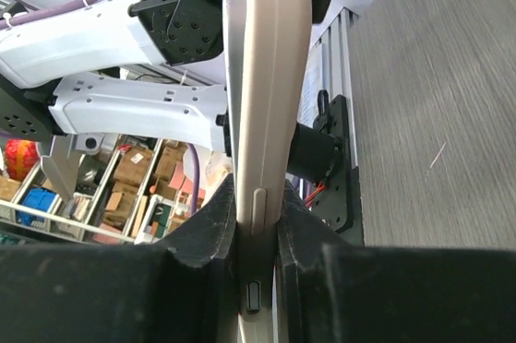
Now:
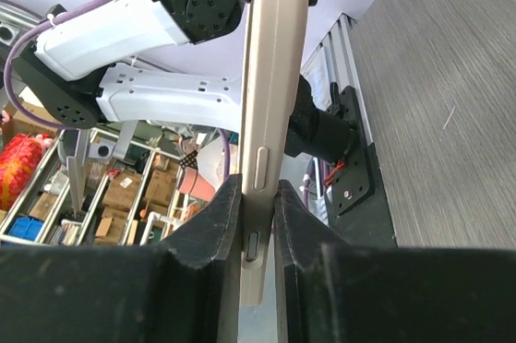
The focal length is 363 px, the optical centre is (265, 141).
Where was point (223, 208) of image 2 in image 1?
on the gripper
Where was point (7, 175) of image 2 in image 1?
[21, 147]
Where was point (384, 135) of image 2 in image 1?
[369, 160]
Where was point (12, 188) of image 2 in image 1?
[26, 160]
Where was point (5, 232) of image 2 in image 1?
[19, 202]
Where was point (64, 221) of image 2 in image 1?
[75, 194]
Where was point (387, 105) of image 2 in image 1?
[375, 125]
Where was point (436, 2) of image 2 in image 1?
[439, 9]
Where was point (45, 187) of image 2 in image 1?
hidden
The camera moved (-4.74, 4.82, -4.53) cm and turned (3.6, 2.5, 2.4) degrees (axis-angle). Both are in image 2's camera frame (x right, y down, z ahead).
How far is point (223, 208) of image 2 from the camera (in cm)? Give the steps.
Same point in image 1: it moves with the camera, so can't triangulate
Depth by eye ≈ 10.3 cm
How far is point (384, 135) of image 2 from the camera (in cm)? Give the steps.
Same point in image 1: (369, 160)
Lens distortion: small
Corrected for the turn = (369, 160) rotated by (-3.6, -2.5, -2.4) degrees = (354, 179)
Disparity in y = 179 − 135 = 44 px
Pixels from centre = 179 − 141 = 38 px
Depth = (focal length × move down − pixels from centre × move ahead) ÷ disparity = (363 × 4.82 − 38 × (-4.53)) ÷ 44 = (1749.66 − (-172.14)) ÷ 44 = 1921.8 ÷ 44 = 43.7 cm
